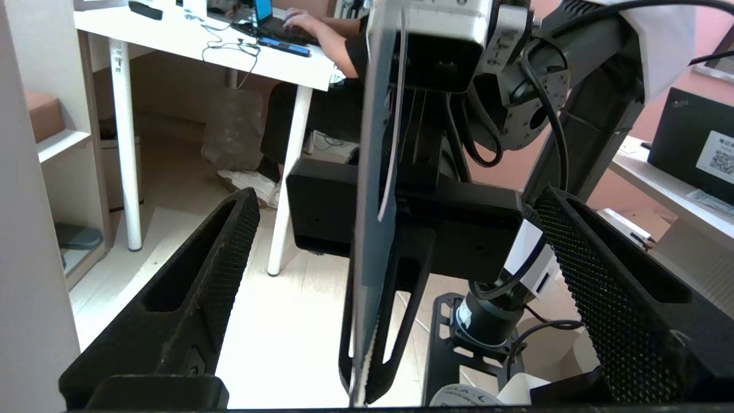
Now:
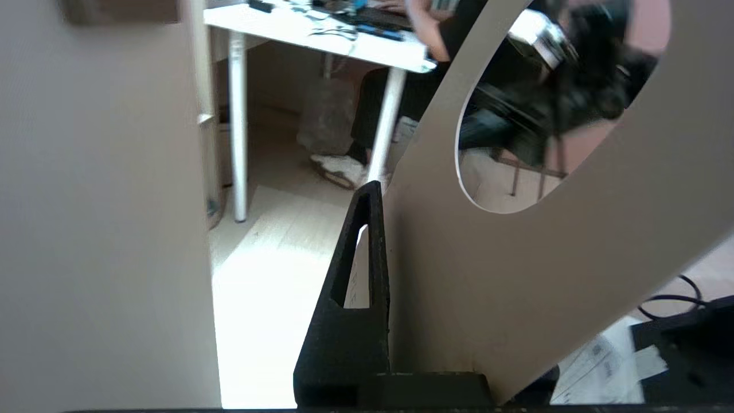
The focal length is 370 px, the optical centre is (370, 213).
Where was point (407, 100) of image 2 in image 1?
[314, 114]
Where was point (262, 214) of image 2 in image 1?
[162, 240]
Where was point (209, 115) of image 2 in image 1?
[87, 132]
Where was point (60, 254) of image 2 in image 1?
out of view
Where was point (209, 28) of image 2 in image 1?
[81, 34]
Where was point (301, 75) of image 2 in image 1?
[204, 84]
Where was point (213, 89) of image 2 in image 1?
[91, 103]
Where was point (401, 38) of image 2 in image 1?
[307, 53]
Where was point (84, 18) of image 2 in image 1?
out of view
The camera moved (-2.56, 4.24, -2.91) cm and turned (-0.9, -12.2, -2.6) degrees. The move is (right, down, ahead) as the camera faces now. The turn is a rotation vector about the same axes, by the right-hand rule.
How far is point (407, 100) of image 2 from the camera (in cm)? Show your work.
Same point in image 1: (314, 114)
Lens distortion: small
With the camera's turn undone = (314, 114) rotated by (0.9, 12.2, 2.6) degrees = (398, 108)
Parallax in x = 398 - 407 = -9 px, too small to triangulate
Depth ~ 137.7 cm
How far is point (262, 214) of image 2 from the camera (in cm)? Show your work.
Same point in image 1: (162, 240)
Lens distortion: small
With the camera's turn undone = (162, 240) rotated by (0.9, 12.2, 2.6) degrees = (255, 225)
Parallax in y = 225 - 214 = 11 px
Pixels from centre = 225 - 213 = 12 px
Depth = (focal length * move down - pixels from centre * move ahead) / parallax = (370 * 4.24 - 12 * (-2.91)) / 11 = (1568.8 - (-34.92)) / 11 = 1603.72 / 11 = 145.8 cm
